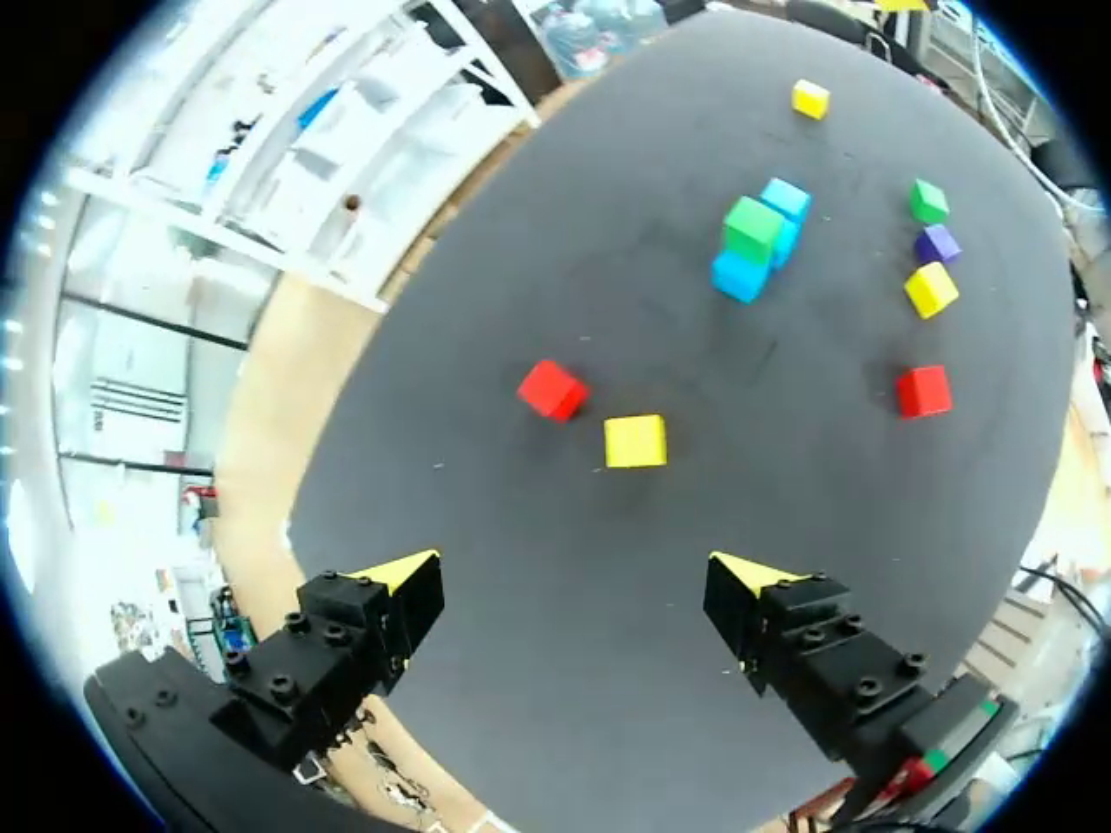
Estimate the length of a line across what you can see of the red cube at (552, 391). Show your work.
Real span ≈ 3.4 cm
Edge pixels: (537, 411), (569, 372)
Apparent span = √((569 - 537)² + (411 - 372)²) = 50 px
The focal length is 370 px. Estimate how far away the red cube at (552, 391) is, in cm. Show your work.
Distance = focal length × real span / apparent span = 370 × 3.4 / 50 = 25.2 cm
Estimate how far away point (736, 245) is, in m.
0.197
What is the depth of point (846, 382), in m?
0.198
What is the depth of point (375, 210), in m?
1.257
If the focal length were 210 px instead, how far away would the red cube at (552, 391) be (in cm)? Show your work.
Distance = focal length × real span / apparent span = 210 × 3.4 / 50 = 14.3 cm
